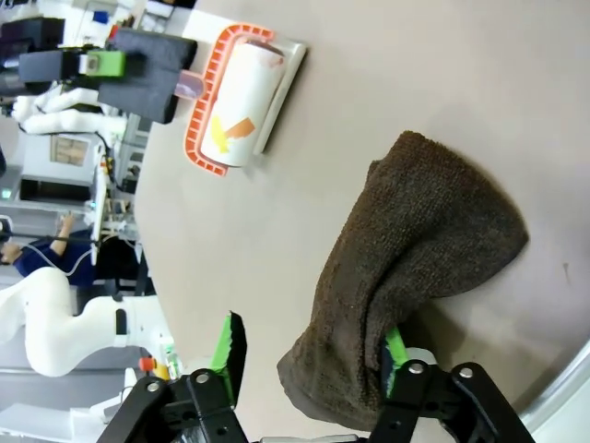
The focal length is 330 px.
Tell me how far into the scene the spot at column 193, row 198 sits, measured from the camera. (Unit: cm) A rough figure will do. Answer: 43 centimetres
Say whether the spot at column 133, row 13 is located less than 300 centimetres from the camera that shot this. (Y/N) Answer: Y
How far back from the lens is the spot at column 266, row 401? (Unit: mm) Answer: 276 millimetres
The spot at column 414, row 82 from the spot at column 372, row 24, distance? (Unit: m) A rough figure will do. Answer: 0.07 metres
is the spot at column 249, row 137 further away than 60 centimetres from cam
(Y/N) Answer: N
